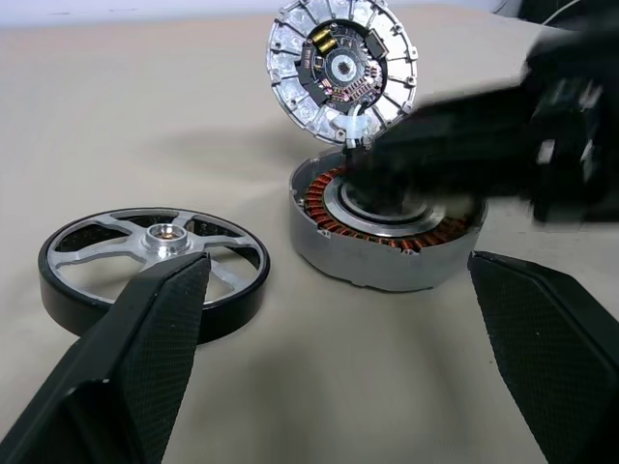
- Given the point at (162, 437) and the point at (46, 286), return the one farther from the camera. Answer in a sentence.
- Comparing the point at (46, 286) and the point at (162, 437), the more distant object is the point at (46, 286).
- For this image, determine the depth of the point at (439, 235). No need to be exact. Answer in a sentence.
- The range from the camera to the point at (439, 235) is 166 mm.
- Camera distance of the point at (287, 76)? No need to be exact. Answer in a sentence.
- The z-distance from the camera to the point at (287, 76) is 208 mm.
- the depth at the point at (116, 339)? No need to be exact. Answer in a sentence.
- From where the picture was taken, the point at (116, 339) is about 62 mm away.
- please estimate depth for the point at (523, 347)
No need to be exact. Answer in a sentence.
- The distance from the camera to the point at (523, 347) is 79 mm.
